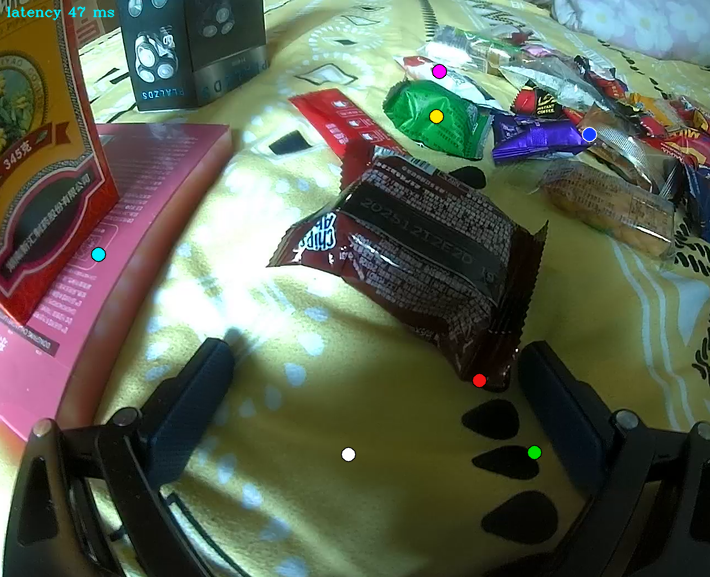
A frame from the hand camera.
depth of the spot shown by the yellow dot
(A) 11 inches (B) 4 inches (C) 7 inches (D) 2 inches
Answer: C
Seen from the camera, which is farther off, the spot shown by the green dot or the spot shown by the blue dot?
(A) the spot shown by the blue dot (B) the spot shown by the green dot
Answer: A
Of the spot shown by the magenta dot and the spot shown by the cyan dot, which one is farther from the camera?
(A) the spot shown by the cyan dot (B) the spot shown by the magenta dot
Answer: B
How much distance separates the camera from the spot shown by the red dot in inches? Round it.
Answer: 4 inches
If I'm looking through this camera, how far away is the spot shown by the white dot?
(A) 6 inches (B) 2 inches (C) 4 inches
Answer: C
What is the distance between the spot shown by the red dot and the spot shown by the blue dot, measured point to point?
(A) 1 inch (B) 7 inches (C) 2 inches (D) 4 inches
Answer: B
